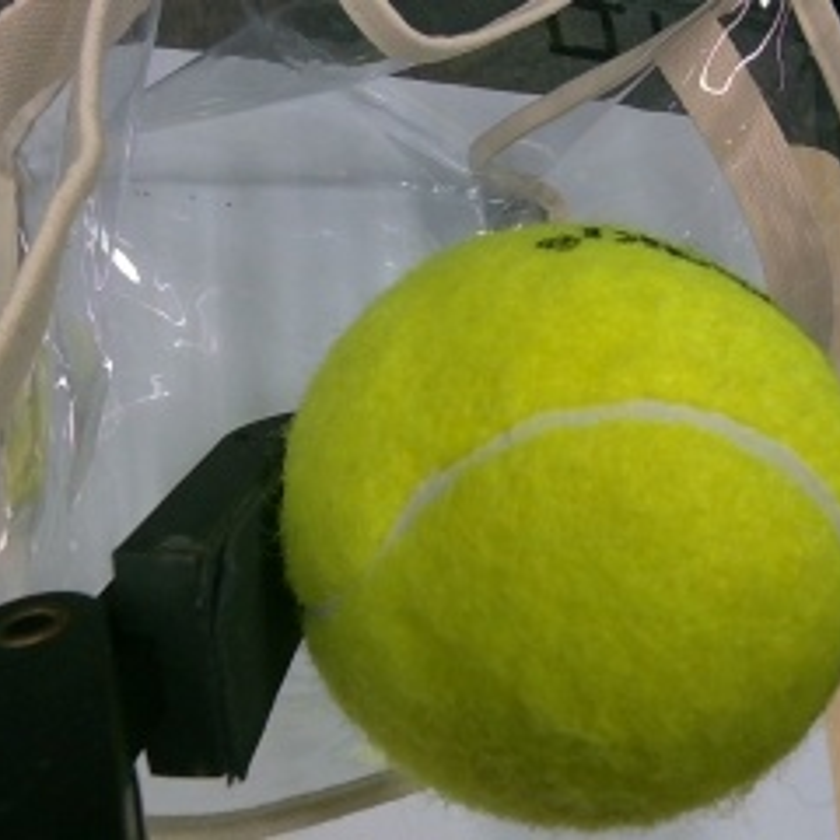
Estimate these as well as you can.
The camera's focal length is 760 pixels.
Input: How wide should I open the fingers to get around the tennis ball at (586, 477), in millimeters? Roughly is fine.
Output: 58
